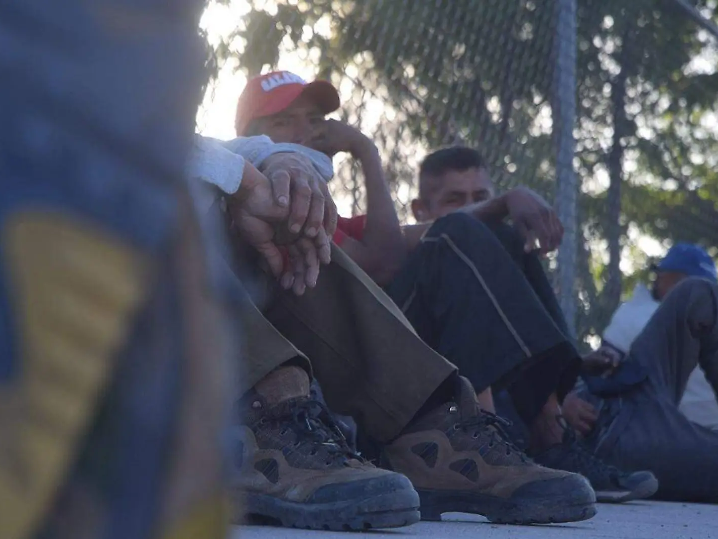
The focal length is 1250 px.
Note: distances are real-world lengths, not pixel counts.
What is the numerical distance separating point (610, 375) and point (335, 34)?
1.33 meters

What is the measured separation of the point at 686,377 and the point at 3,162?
397cm

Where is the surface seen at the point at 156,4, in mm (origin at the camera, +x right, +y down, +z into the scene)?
(-71, -93, 436)

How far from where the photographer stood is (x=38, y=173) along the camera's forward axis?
1.40 ft

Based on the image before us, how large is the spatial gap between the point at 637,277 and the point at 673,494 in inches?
84.4

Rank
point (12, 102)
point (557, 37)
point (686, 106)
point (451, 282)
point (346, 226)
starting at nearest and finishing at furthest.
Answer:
point (12, 102)
point (451, 282)
point (346, 226)
point (557, 37)
point (686, 106)

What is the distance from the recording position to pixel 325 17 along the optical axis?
370 centimetres

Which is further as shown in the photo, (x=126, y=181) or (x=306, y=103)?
(x=306, y=103)

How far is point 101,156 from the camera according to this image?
43 cm

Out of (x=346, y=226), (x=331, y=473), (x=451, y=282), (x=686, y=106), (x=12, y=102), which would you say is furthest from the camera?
(x=686, y=106)

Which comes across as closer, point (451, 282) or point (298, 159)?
point (298, 159)

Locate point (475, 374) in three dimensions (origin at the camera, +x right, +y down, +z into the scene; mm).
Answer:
(266, 241, 2883)

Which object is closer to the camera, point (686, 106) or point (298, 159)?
point (298, 159)

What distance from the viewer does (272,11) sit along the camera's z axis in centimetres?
348

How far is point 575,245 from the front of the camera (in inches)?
185

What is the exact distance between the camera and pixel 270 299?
2417 millimetres

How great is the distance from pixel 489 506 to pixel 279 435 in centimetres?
49

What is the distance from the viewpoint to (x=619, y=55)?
5.59 meters

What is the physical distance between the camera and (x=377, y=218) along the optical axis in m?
3.51

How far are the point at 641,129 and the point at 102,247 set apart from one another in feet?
18.3

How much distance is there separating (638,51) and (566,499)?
376 centimetres

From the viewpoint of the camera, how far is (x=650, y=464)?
375 centimetres

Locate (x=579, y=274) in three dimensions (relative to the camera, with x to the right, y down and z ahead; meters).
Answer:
(0.85, 0.02, 4.86)
